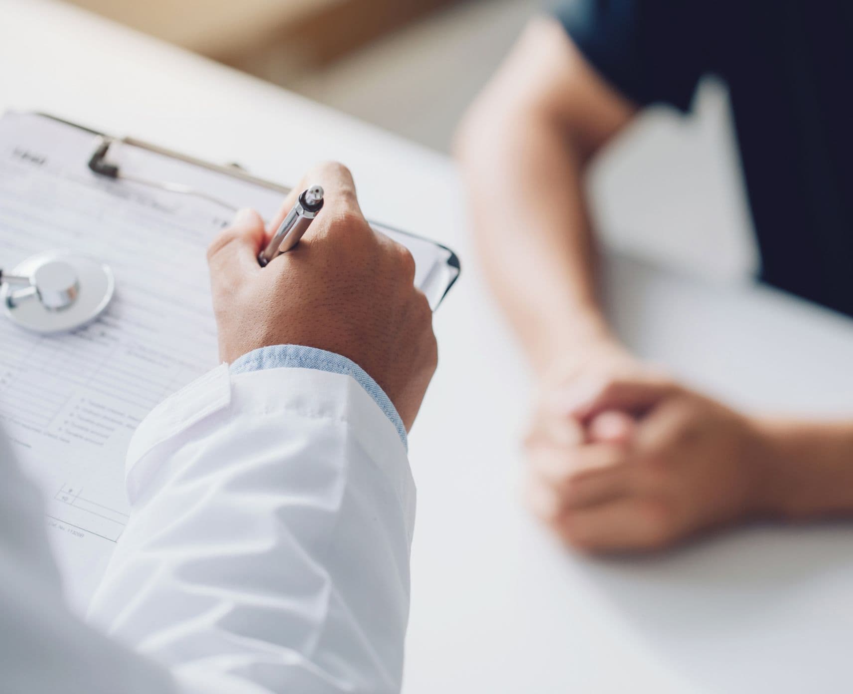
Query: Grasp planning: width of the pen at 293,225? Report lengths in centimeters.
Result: 1.0 centimeters or so.
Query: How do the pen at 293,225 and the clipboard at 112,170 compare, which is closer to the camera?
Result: The pen sits closer.
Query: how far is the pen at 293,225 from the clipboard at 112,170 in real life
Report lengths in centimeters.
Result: Somewhere around 12.6 centimeters.
